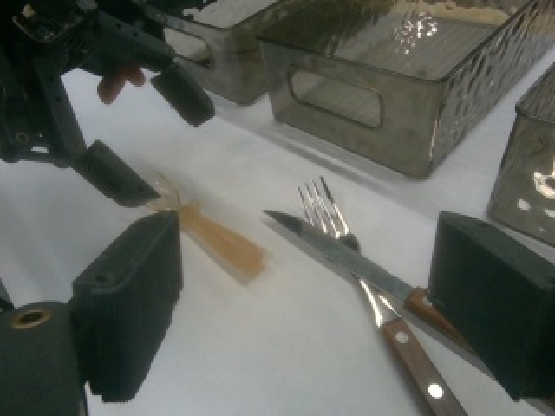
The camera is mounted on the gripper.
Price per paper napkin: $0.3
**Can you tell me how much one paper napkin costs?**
$0.3

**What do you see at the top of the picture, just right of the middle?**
That is a translucent grey plastic bin with a handle opening.

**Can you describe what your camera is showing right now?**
I see a white table with cutlery, a tan object with a clear crinkled end and some see-through bins, with dark gripper parts around the edges.

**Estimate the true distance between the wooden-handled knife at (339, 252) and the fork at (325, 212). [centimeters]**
3.8 cm

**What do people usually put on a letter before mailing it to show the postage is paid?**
A postage stamp

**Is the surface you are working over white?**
Yes, the surface is white.

